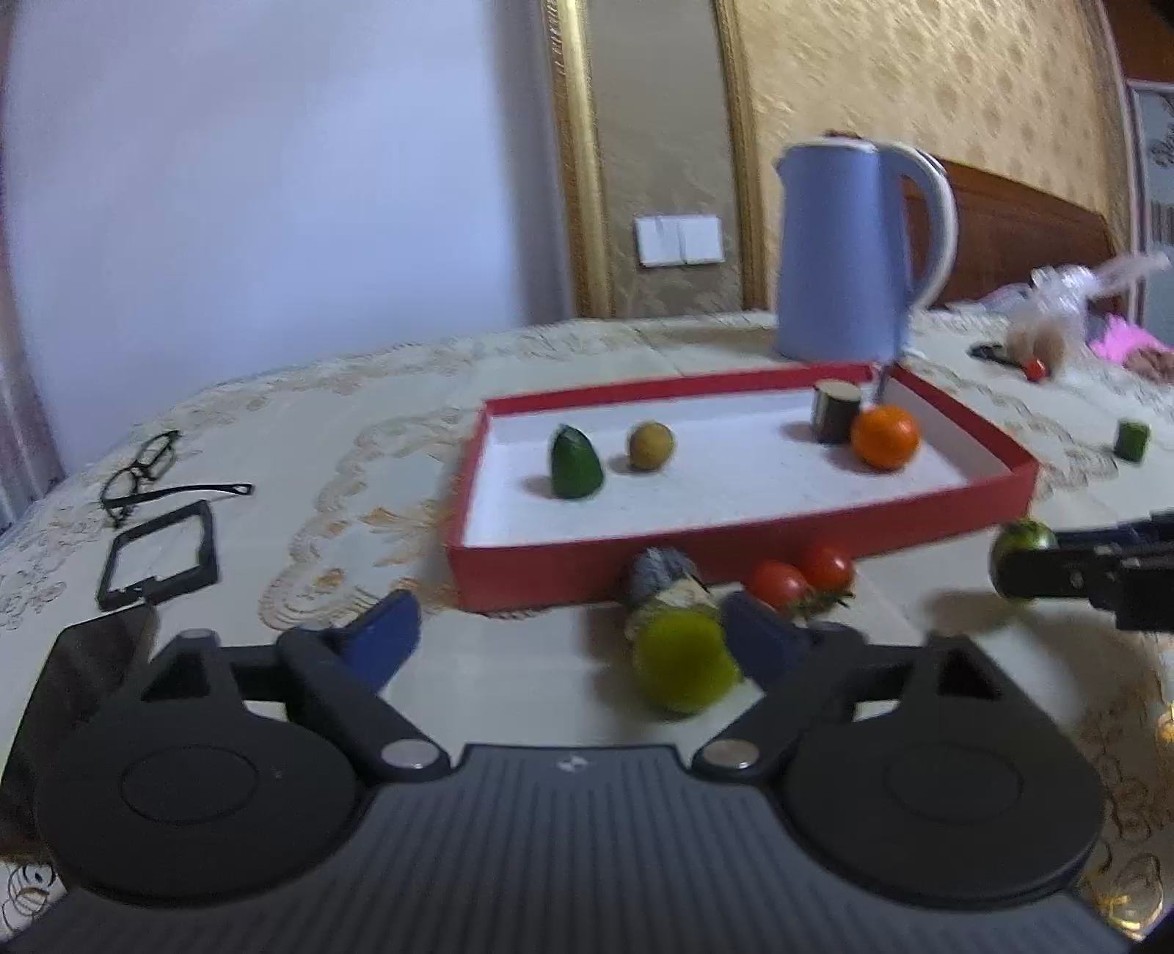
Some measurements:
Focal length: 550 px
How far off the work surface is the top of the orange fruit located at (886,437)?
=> It reaches 35 mm.
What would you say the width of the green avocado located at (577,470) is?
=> Best guess: 27 mm.
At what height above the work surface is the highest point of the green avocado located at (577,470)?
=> Its top is 36 mm up.
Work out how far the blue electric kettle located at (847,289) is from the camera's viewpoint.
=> I'd say 459 mm.
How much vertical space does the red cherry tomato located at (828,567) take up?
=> I'd say 22 mm.
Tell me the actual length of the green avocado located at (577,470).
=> That's around 39 mm.
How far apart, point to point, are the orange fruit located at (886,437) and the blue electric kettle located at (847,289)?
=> Around 240 mm, point to point.
